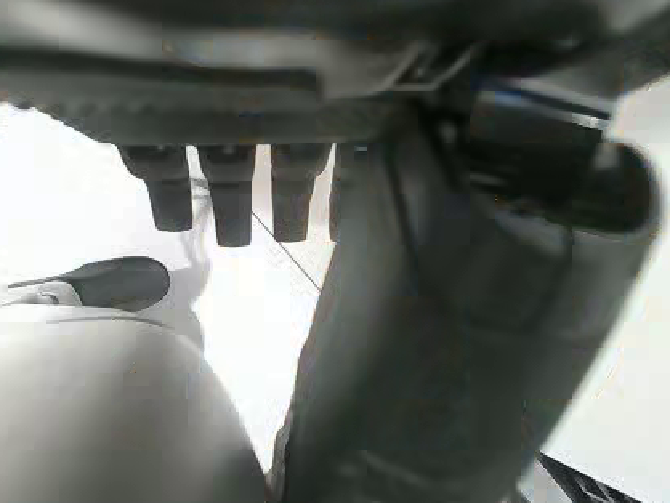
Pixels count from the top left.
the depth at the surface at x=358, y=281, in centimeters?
About 6.2 centimeters from the camera.
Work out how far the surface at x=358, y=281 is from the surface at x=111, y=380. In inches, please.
Around 3.8 inches.
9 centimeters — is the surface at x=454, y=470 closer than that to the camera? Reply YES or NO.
YES.
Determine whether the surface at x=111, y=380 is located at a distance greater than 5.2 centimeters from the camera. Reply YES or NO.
YES.
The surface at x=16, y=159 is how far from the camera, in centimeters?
The camera is 53.8 centimeters from the surface at x=16, y=159.
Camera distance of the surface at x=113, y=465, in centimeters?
Approximately 10.7 centimeters.
